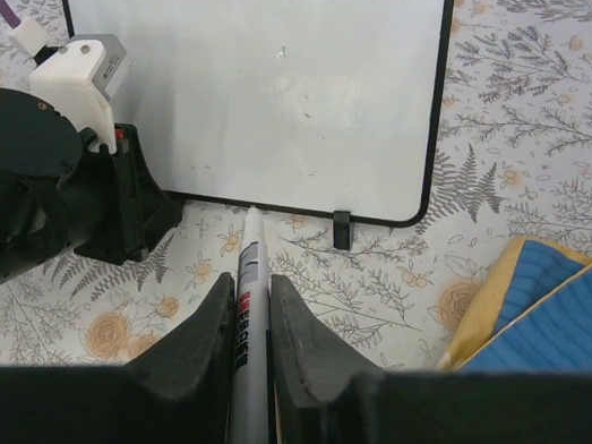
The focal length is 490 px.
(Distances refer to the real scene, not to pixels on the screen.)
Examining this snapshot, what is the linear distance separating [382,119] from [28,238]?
235 millimetres

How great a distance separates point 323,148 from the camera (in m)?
0.373

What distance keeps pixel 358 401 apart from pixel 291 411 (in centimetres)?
2.9

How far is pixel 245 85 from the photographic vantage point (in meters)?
0.370

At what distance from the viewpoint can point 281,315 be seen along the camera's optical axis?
0.109 m

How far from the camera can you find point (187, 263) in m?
0.423

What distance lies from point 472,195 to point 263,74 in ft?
0.643

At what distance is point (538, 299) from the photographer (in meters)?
0.346

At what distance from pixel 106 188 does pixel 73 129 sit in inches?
3.37

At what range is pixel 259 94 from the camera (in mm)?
370

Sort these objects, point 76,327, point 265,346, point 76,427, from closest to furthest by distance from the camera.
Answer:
point 76,427 < point 265,346 < point 76,327

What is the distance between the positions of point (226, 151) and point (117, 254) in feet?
0.406

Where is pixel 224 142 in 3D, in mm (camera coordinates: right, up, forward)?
(-59, 65, 398)

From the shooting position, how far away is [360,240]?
40.8 centimetres

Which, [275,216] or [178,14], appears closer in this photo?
[178,14]

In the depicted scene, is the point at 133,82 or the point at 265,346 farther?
the point at 133,82

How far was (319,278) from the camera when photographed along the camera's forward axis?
39.8cm

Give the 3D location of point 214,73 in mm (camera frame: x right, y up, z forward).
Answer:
(-63, 113, 370)

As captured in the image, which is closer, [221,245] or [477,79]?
[221,245]

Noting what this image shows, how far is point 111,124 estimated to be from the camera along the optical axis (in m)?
0.311

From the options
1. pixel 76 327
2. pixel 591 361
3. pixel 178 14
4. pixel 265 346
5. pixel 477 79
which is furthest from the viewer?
pixel 477 79

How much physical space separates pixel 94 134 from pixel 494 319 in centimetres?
29.5

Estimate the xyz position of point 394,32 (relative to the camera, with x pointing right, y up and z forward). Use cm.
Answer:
(6.0, 11.8, 31.0)
